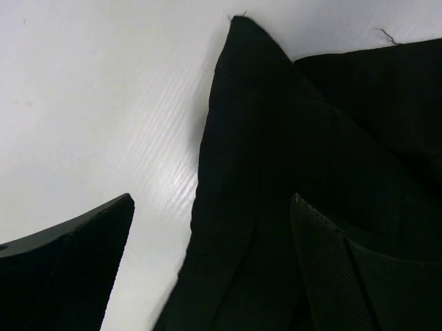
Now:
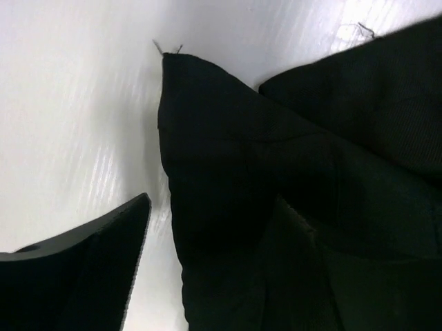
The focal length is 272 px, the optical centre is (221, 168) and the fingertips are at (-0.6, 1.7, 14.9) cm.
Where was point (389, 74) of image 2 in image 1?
[398, 73]
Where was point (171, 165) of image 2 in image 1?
[216, 99]
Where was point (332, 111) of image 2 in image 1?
[345, 91]
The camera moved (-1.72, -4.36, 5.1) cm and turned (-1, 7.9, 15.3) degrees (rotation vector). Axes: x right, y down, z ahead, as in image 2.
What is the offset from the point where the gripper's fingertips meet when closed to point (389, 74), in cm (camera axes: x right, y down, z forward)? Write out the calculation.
In image 1: (398, 73)
Lens distortion: small
Corrected for the turn = (398, 73) rotated by (1, -7.9, -15.3) degrees = (321, 38)
Disparity in x = 321 - 389 = -68 px
Pixels from centre = 321 - 221 = 100 px
Depth = (focal length * move right - pixels from centre * move ahead) / disparity = (272 * (-1.72) - 100 * 5.1) / (-68) = (-467.84 - 510) / (-68) = -977.84 / (-68) = 14.4 cm
Right of the camera ~ 9.1 cm
Down from the camera ~ -5.0 cm
From the fingertips = (right, down, depth) - fingertips = (9.1, -5.0, 14.4) - (-0.6, 1.7, 14.9) = (9.7, -6.7, -0.5) cm
Would closing now pinch that exact spot? no
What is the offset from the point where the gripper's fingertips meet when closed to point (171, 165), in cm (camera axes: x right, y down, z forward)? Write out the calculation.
In image 1: (216, 99)
Lens distortion: small
Corrected for the turn = (216, 99) rotated by (1, -7.9, -15.3) degrees = (159, 102)
Disparity in y = 102 - 165 = -63 px
Pixels from centre = 102 - 168 = -66 px
Depth = (focal length * move down - pixels from centre * move ahead) / disparity = (272 * (-4.36) - (-66) * 5.1) / (-63) = (-1185.92 - (-336.6)) / (-63) = -849.32 / (-63) = 13.5 cm
Right of the camera = (x - centre x) * depth / focal length = (171 - 221) * 13.5 / 272 = -2.5 cm
Down from the camera = (y - centre y) * depth / focal length = (165 - 168) * 13.5 / 272 = -0.1 cm
From the fingertips = (right, down, depth) - fingertips = (-2.5, -0.1, 13.5) - (-0.6, 1.7, 14.9) = (-1.9, -1.8, -1.4) cm
Would closing now pinch that exact spot? no
